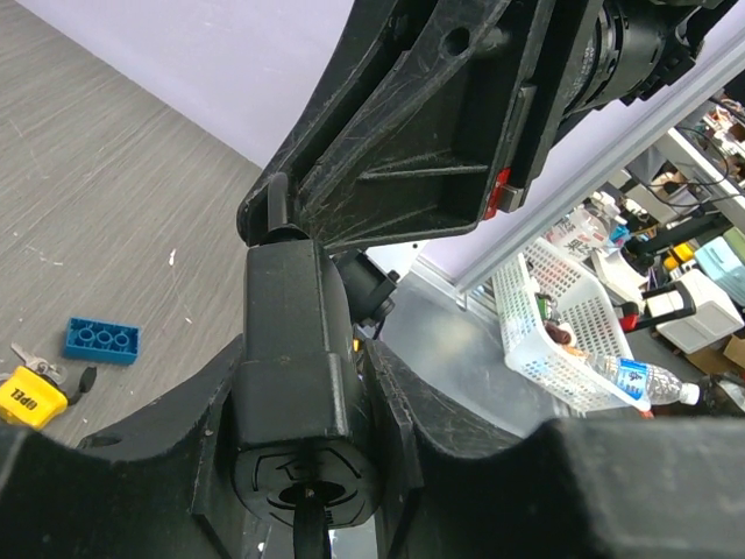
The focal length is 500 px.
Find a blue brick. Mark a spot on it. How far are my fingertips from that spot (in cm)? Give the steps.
Where the fingertips would meet: pixel (307, 343), depth ≈ 14.9 cm
Blue brick: pixel (103, 342), depth ≈ 46.4 cm
Forward = object depth - fingertip depth = 46.4 - 14.9 = 31.5 cm
Right of the fingertips ≈ -19.6 cm
Down from the fingertips ≈ 3.9 cm
Distance = sqrt(forward^2 + right^2 + down^2) = sqrt(31.5^2 + (-19.6)^2 + 3.9^2) = 37.3 cm
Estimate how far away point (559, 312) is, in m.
1.07
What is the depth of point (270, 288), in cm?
10.9
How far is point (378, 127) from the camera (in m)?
0.14
